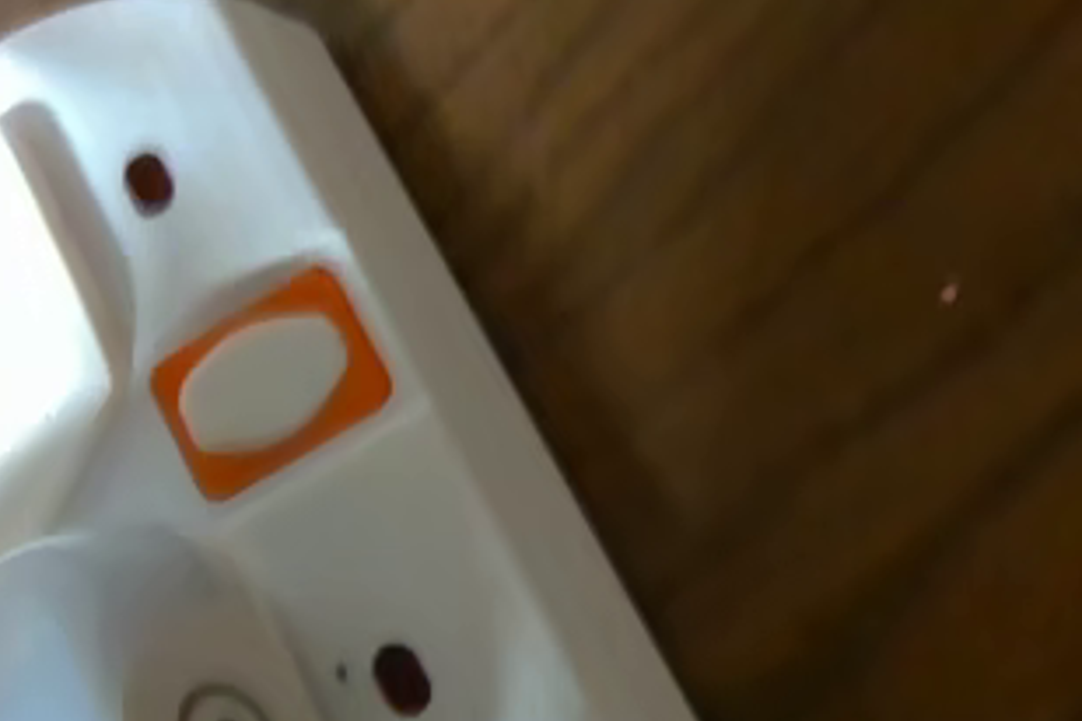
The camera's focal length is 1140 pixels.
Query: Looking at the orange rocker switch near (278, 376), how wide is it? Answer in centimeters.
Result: I'd estimate 1.5 cm.
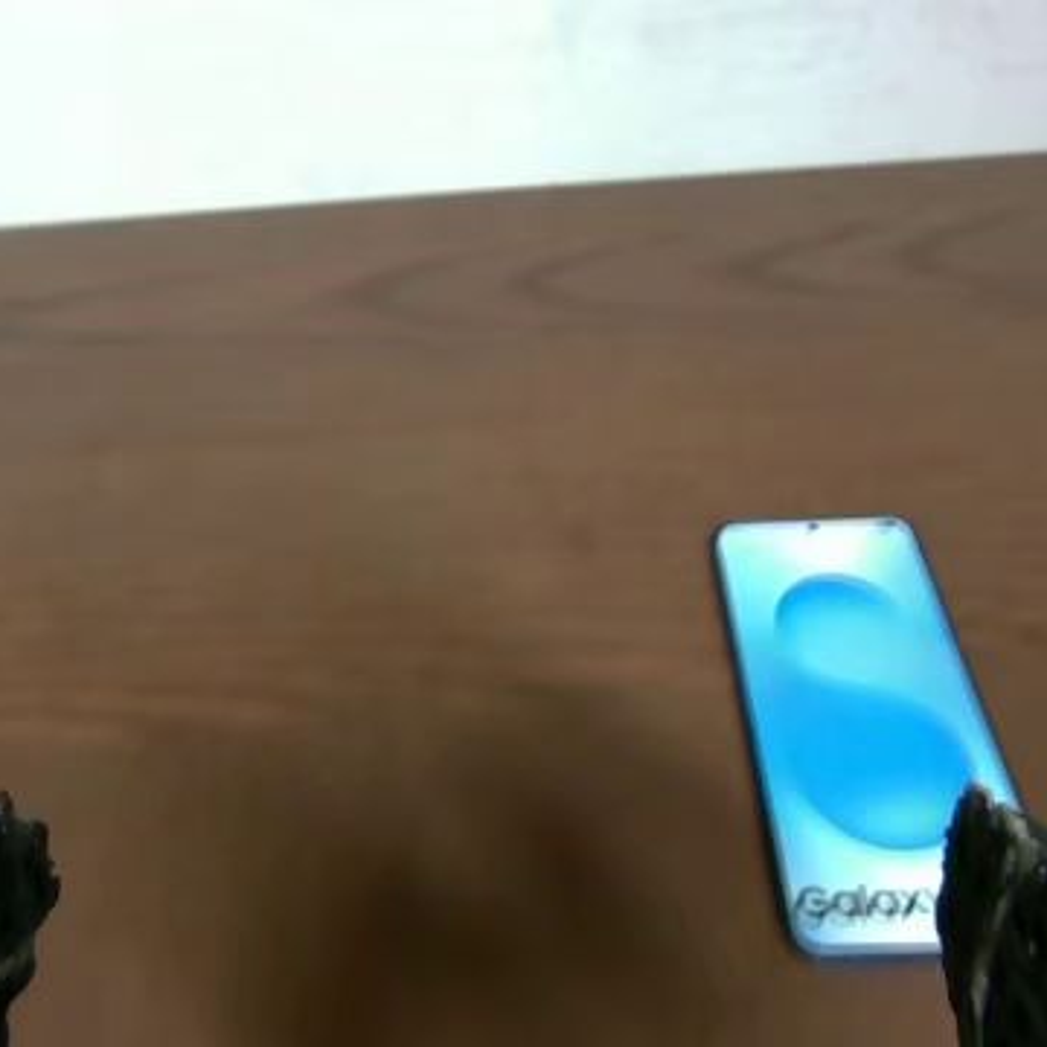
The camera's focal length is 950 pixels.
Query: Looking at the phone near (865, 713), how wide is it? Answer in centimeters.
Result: I'd estimate 7.6 cm.
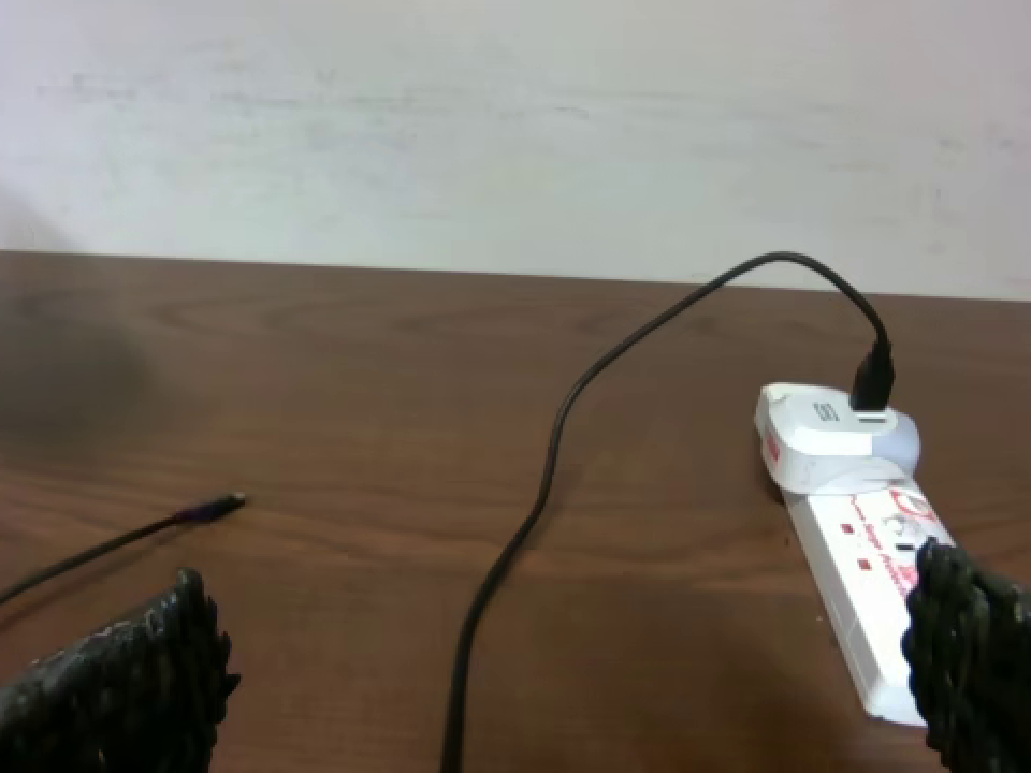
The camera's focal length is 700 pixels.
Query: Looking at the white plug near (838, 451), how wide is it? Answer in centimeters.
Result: I'd estimate 5.1 cm.
